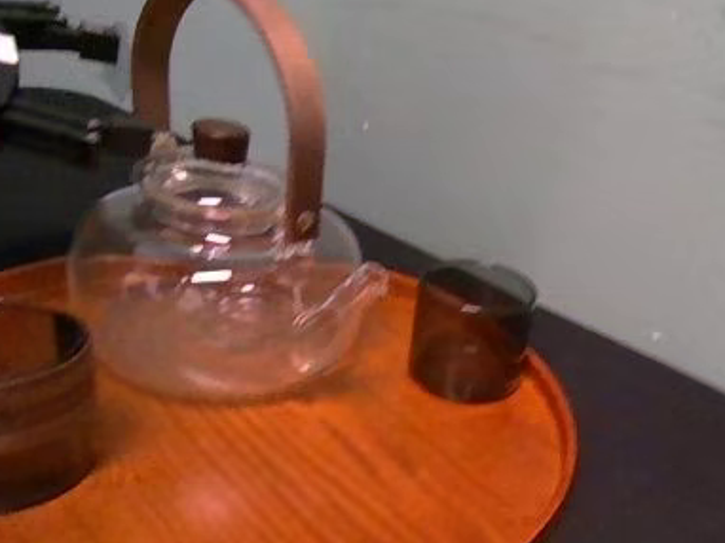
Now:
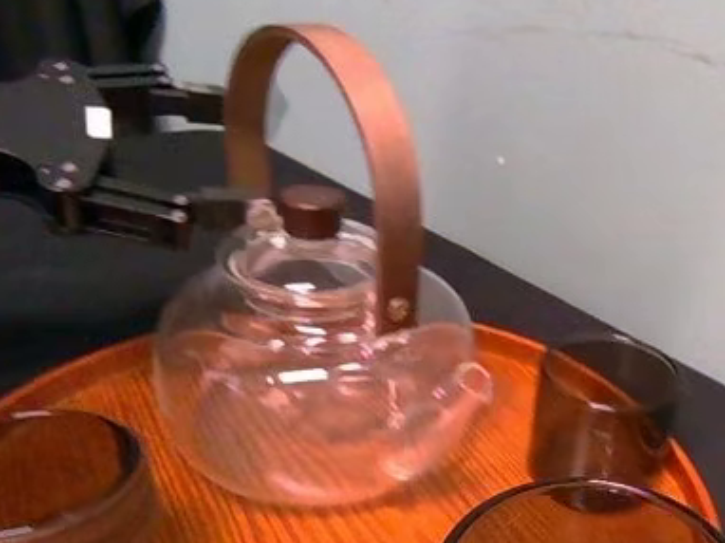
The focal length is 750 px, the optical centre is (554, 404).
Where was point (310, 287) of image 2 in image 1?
[220, 202]
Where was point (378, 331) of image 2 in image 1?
[286, 240]
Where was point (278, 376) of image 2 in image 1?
[193, 278]
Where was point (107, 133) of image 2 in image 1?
[13, 60]
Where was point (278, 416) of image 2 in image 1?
[192, 316]
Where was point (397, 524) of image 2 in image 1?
[300, 414]
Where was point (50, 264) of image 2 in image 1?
out of view
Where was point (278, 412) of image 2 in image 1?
[192, 312]
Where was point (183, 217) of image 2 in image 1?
[98, 139]
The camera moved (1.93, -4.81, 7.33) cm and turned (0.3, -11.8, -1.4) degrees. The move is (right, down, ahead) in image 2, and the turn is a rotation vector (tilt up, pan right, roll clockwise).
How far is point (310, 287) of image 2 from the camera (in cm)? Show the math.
Same point in image 1: (220, 202)
Lens distortion: small
With the camera's turn undone = (220, 202) rotated by (-0.3, 11.8, 1.4) degrees = (397, 213)
Disparity in x = 397 − 310 = 87 px
Pixels from centre = 397 − 554 = -157 px
Depth = (focal length × move right − pixels from centre × move ahead) / disparity = (750 × 1.93 − (-157) × 7.33) / 87 = (1447.5 − (-1150.81)) / 87 = 2598.31 / 87 = 29.9 cm
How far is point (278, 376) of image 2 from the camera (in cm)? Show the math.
Same point in image 1: (193, 278)
Lens distortion: small
With the camera's turn undone = (193, 278) rotated by (-0.3, 11.8, 1.4) degrees = (371, 285)
Disparity in x = 371 − 278 = 93 px
Pixels from centre = 371 − 554 = -183 px
Depth = (focal length × move right − pixels from centre × move ahead) / disparity = (750 × 1.93 − (-183) × 7.33) / 93 = (1447.5 − (-1341.39)) / 93 = 2788.89 / 93 = 30.0 cm
